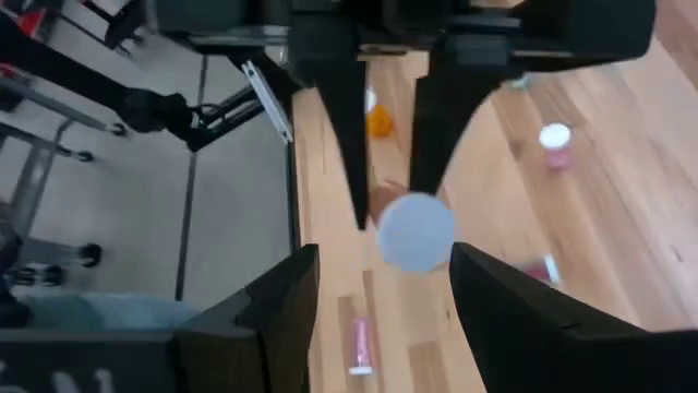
(1) How wide should I open the fingers to get around the white cap at (418, 222), in cm?
Solution: The white cap at (418, 222): about 2.6 cm.
